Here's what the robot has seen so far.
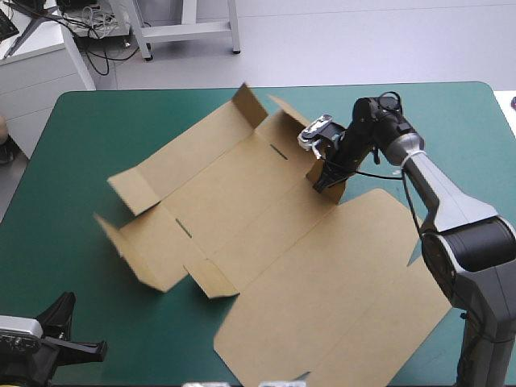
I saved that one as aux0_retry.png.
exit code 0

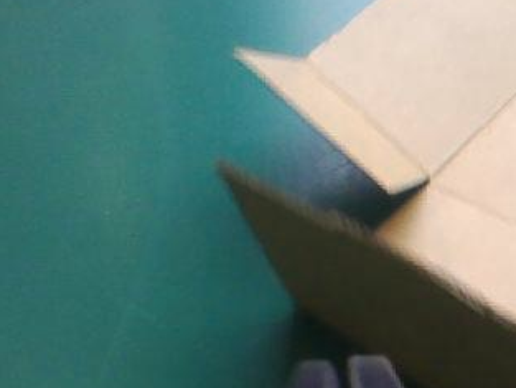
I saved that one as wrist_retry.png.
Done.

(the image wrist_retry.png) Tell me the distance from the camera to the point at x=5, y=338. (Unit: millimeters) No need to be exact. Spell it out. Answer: three hundred seventy-one millimetres
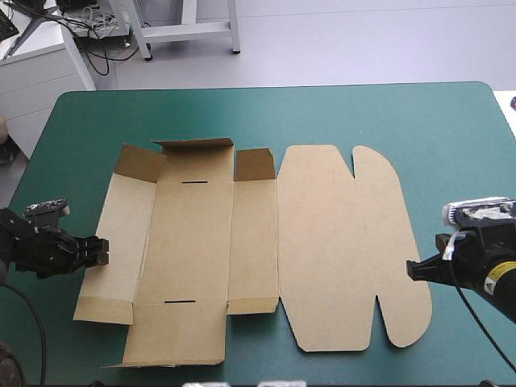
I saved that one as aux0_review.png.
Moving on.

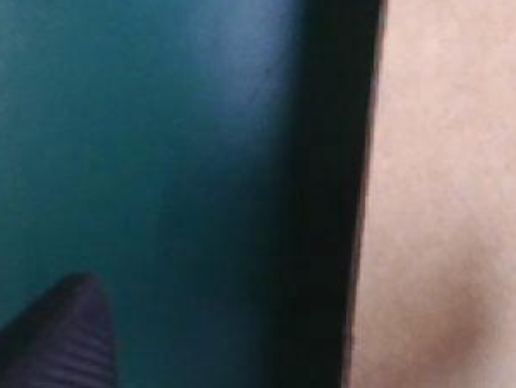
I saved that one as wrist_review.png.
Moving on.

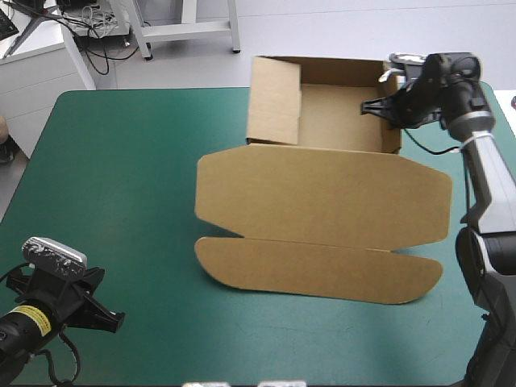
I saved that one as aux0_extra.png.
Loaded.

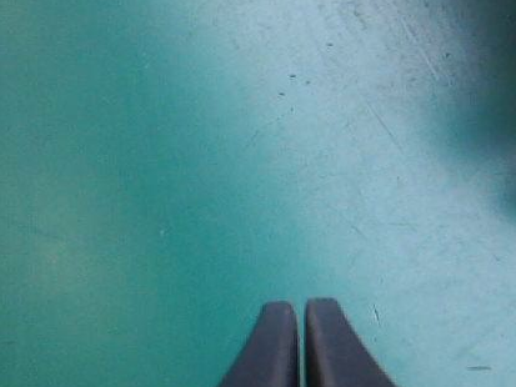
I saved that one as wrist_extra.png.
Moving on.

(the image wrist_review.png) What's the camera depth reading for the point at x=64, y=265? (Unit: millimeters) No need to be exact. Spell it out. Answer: one hundred sixty-one millimetres
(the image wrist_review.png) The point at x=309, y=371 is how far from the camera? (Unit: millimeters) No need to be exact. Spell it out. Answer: one hundred seventy-two millimetres
